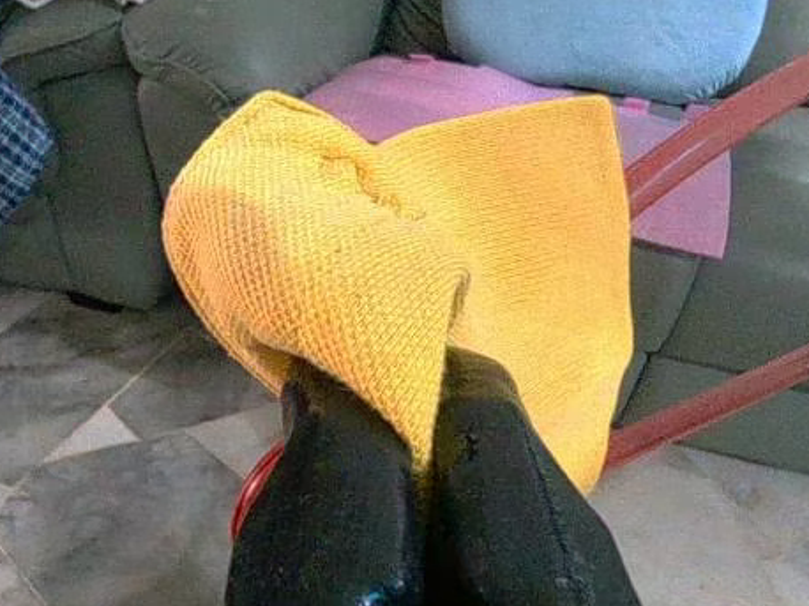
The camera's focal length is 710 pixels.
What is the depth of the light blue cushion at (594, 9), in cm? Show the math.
True size ≈ 46.5 cm
Endpoints: (442, 9), (767, 9)
Size in the image = 767 - 442 = 325 px
Distance from the camera = focal length * true size / size in the image = 710 * 46.5 / 325 = 101.6 cm
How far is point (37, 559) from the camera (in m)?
0.943
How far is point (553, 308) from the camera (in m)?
0.135
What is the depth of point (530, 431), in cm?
7.1
